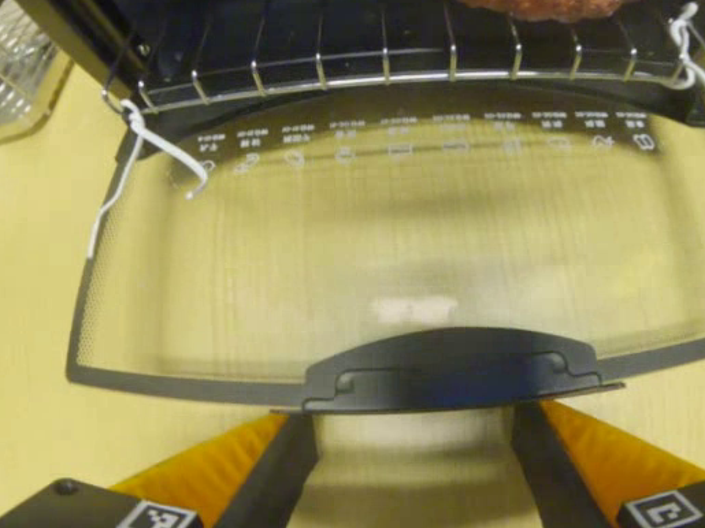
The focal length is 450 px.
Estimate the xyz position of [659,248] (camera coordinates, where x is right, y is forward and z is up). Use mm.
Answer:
(131, 155, 4)

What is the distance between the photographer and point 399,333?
0.539 feet

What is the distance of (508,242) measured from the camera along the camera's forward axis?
0.167 metres

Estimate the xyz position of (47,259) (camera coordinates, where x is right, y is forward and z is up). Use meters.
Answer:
(-0.172, 0.204, -0.003)

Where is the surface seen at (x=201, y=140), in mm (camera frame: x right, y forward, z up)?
(-77, 201, 68)

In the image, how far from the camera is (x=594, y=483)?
0.275 ft

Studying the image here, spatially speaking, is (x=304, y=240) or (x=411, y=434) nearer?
(x=411, y=434)

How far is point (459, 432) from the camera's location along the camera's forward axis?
0.152 metres

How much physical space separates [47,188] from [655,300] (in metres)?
0.327

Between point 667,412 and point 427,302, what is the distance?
117mm

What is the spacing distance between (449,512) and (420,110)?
0.647ft

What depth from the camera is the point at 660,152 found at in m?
0.165

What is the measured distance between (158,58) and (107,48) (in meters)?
0.025

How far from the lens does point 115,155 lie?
211 mm

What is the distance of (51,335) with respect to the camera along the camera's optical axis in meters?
0.191

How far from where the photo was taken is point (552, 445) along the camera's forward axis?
110 mm

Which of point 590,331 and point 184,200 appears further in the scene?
point 184,200

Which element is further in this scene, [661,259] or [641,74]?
[661,259]

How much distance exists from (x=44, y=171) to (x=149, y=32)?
0.449ft

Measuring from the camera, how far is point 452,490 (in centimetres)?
14.5
